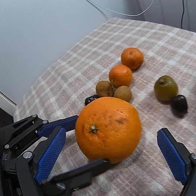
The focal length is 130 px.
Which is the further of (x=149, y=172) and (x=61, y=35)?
(x=61, y=35)

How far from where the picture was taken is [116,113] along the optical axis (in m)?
0.12

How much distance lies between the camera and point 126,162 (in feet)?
0.44

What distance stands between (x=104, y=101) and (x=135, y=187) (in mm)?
100

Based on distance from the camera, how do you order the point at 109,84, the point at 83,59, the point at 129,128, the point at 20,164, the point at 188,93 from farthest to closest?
the point at 83,59, the point at 109,84, the point at 188,93, the point at 129,128, the point at 20,164

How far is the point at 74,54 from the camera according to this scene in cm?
35.0

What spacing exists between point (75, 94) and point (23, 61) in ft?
0.75

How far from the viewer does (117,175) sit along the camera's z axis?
0.422ft

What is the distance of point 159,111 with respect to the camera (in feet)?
0.50

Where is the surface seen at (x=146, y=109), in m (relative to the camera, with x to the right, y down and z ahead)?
(0.064, 0.015, 0.162)

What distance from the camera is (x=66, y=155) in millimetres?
173

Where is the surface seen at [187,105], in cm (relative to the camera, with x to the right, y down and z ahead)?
(10.1, 0.9, 12.2)

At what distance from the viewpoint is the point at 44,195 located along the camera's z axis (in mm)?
74

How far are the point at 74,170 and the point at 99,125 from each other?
0.150 feet

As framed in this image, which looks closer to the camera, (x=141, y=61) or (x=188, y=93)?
(x=188, y=93)

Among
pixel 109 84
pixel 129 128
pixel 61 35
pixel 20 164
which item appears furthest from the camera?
pixel 61 35

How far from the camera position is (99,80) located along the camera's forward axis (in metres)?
0.23

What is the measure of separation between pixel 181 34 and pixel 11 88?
0.48 meters

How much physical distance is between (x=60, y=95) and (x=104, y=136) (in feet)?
0.58

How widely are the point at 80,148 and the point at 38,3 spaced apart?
380 mm

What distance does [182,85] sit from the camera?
153mm

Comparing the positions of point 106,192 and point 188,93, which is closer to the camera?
point 106,192

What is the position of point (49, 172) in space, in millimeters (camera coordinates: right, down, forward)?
(-36, 53, 76)
